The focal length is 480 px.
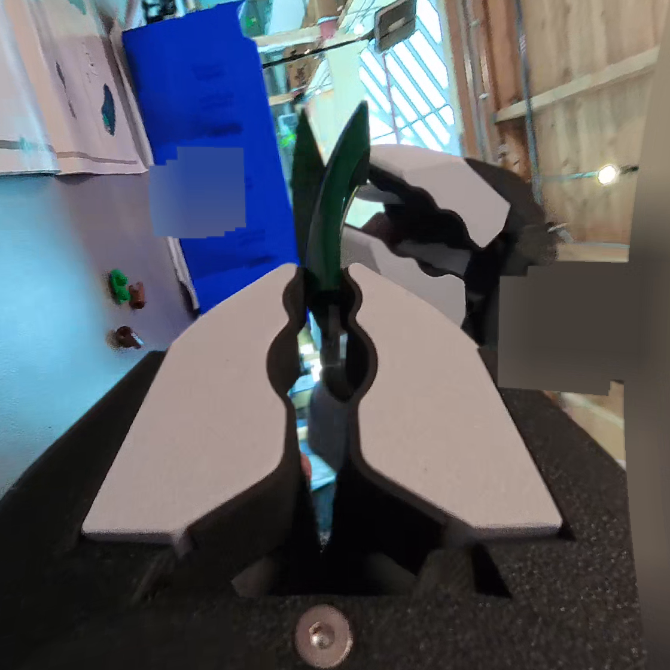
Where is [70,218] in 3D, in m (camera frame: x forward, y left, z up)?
(0.187, 0.106, 0.048)

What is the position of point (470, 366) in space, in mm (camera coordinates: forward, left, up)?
(92, -25, -5)

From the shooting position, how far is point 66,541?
2.52 inches

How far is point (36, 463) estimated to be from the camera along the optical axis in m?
0.07

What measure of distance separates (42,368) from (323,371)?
8.1 cm

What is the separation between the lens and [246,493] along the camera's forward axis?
2.73 inches

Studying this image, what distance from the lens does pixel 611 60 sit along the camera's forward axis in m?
3.22

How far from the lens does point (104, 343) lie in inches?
7.64

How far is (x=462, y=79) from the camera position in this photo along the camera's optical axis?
13.734ft

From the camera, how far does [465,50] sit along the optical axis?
4119mm

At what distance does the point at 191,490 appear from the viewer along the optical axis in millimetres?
70

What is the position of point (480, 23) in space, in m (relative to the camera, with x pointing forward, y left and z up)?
(3.997, -1.241, 2.710)

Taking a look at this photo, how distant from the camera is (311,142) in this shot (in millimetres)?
137
